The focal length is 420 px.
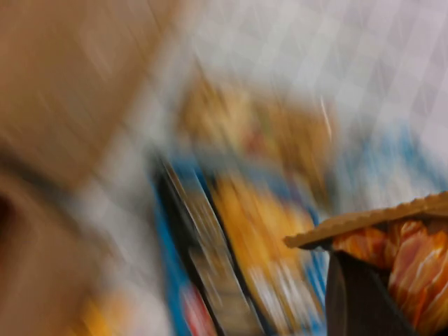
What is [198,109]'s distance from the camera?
1.356ft

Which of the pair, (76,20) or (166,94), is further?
(166,94)

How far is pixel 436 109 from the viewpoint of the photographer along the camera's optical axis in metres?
0.390

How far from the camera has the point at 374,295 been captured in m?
0.086

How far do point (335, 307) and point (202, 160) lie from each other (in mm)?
291

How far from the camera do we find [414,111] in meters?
0.392

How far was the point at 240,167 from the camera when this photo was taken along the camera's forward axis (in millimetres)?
380

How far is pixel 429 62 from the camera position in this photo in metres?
0.404

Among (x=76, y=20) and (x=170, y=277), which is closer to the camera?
(x=76, y=20)

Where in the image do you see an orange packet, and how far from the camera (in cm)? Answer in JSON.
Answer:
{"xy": [413, 256], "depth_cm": 10.2}

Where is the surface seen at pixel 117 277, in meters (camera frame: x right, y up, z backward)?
(-0.088, -0.088, -0.360)

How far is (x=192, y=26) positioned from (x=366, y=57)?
0.172 metres

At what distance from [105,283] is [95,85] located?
0.160 meters

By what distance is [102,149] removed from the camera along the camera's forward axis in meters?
0.319

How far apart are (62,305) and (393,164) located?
292mm

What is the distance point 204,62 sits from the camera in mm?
426

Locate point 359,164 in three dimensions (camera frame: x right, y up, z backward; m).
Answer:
(0.125, 0.008, -0.383)
